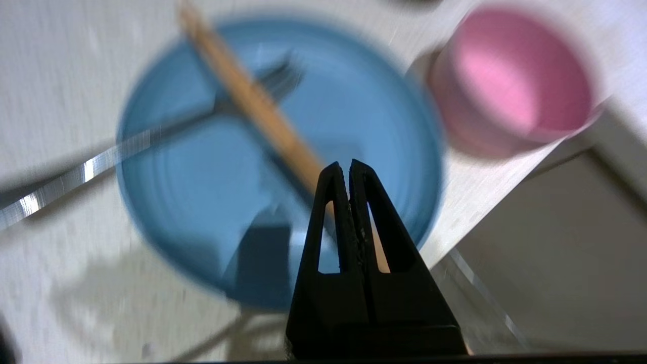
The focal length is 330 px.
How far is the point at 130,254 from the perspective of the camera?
186mm

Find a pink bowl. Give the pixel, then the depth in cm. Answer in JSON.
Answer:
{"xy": [510, 81], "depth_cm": 27.5}

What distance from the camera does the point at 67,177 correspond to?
0.634 feet

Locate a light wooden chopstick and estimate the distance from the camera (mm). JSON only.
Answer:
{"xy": [253, 101], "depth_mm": 196}

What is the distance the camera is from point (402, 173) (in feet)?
0.741

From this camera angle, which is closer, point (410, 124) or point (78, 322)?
point (78, 322)

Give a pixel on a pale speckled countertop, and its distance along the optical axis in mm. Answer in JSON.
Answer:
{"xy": [55, 101], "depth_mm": 207}

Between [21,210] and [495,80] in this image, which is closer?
[21,210]

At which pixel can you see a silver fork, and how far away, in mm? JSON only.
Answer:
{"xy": [101, 162], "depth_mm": 199}

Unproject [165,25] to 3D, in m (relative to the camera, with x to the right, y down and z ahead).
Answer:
(-0.115, -0.118, 0.239)

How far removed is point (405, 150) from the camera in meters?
0.231

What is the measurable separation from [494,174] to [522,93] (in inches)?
3.16

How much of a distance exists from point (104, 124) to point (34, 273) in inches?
3.67

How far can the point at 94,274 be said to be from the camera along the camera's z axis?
0.180m

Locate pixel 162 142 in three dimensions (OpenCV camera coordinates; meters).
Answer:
(-0.098, -0.027, 0.201)

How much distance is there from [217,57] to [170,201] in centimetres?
9.3

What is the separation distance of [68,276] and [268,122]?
137 millimetres

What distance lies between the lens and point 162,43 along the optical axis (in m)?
0.234

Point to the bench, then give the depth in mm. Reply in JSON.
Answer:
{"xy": [50, 76], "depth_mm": 212}

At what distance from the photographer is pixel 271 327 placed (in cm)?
18.8

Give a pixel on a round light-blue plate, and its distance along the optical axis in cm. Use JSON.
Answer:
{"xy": [202, 201], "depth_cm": 19.5}

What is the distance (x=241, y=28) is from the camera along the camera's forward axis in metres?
0.233
